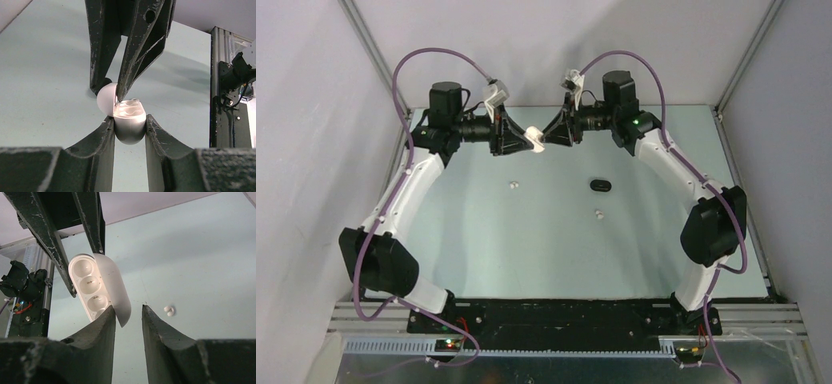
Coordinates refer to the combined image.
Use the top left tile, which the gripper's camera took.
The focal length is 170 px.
Is the lid at (106, 100) less than 0.07 m from the gripper's fingertips?
Yes.
